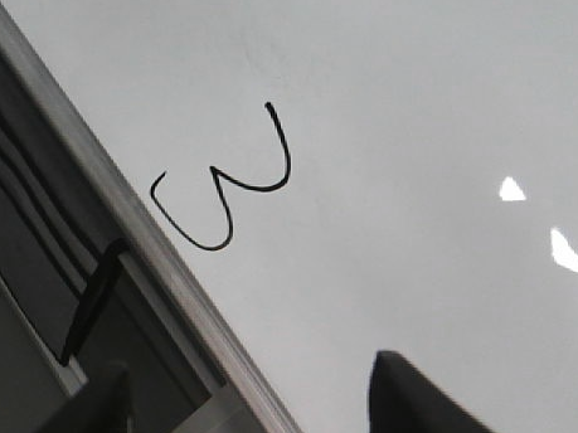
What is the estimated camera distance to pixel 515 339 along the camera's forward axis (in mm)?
313

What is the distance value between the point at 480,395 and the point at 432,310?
0.159ft

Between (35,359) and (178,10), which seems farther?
(35,359)

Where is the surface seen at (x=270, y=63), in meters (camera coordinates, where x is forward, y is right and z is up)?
(0.359, -0.011, 0.088)

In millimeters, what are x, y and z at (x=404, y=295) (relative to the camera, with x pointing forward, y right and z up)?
(332, 62, -42)

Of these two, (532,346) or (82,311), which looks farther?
(82,311)

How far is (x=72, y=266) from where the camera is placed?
55.7cm

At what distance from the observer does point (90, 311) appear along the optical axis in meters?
0.58

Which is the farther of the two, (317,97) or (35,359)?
(35,359)

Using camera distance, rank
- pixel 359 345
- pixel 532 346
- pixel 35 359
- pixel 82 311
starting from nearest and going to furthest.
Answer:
pixel 532 346 < pixel 359 345 < pixel 82 311 < pixel 35 359

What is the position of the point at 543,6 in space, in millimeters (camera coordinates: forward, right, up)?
(307, 121, 100)

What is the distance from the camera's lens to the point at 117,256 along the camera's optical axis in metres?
0.50

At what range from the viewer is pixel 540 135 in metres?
0.31

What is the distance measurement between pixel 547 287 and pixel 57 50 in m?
0.33

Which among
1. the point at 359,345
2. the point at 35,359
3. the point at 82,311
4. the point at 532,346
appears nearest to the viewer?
the point at 532,346

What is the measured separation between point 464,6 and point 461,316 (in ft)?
0.51

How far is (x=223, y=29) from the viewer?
14.56 inches

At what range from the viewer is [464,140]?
321 millimetres

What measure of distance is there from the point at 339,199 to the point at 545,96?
113mm

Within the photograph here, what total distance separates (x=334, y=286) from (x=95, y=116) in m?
0.20

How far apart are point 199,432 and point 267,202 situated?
0.25 metres

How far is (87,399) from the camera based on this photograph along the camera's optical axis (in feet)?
0.30

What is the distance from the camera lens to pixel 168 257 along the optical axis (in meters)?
0.38
